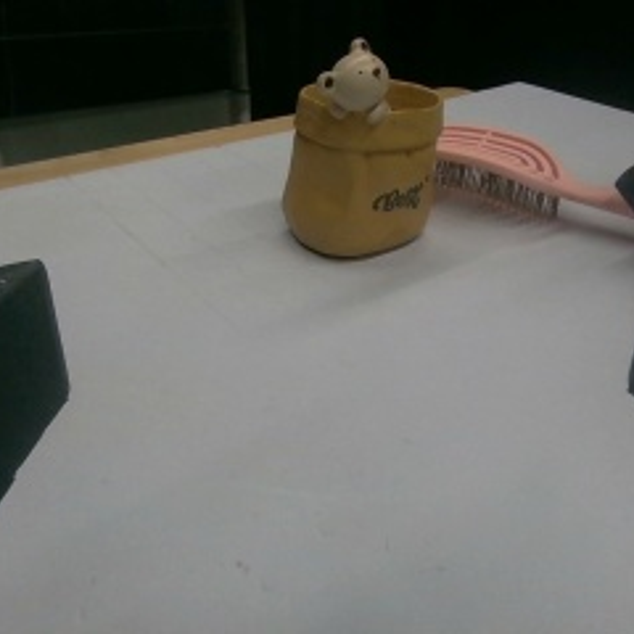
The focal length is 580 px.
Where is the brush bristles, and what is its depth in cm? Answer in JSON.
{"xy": [495, 188], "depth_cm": 38.2}
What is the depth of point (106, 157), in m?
0.470
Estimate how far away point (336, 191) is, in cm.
29.1
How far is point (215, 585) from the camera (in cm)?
15.8
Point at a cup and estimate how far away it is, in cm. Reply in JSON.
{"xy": [363, 167], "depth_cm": 28.3}
